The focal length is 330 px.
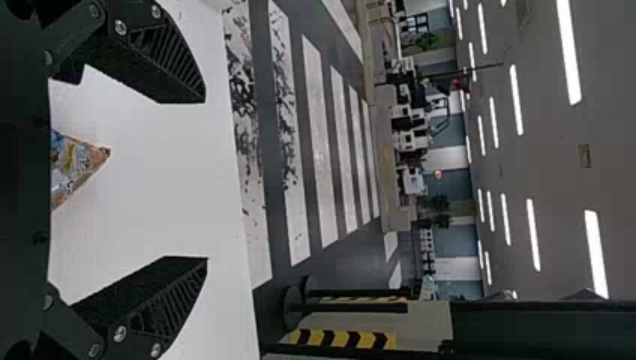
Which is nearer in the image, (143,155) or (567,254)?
(143,155)

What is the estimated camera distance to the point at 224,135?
709 millimetres

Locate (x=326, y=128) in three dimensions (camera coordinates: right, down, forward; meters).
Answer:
(0.036, -0.592, 3.838)

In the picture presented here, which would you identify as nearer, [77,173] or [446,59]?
[77,173]

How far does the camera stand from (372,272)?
529.1cm

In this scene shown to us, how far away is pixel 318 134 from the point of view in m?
3.584

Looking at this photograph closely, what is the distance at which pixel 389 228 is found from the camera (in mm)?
6569

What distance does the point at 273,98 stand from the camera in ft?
8.653

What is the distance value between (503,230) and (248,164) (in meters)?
8.067

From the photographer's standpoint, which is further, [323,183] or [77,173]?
[323,183]

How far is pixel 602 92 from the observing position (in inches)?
117.91

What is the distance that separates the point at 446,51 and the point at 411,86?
18.253 feet

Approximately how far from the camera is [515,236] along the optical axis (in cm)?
713.5

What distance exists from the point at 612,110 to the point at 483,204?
882.2cm

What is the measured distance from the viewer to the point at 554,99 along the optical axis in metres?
4.156

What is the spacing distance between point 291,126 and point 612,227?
3148 millimetres

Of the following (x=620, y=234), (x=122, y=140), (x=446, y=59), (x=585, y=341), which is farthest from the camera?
(x=446, y=59)

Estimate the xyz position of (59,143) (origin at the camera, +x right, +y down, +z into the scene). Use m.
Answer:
(-0.267, -0.036, 0.326)

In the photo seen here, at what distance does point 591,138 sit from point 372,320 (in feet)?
9.478

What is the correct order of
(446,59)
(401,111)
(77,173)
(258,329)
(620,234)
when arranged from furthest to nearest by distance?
(446,59), (401,111), (620,234), (258,329), (77,173)

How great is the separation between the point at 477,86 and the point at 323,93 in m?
7.529

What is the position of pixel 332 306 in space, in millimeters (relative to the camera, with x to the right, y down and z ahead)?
(65, 923, 2340)

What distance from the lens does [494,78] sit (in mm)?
7500
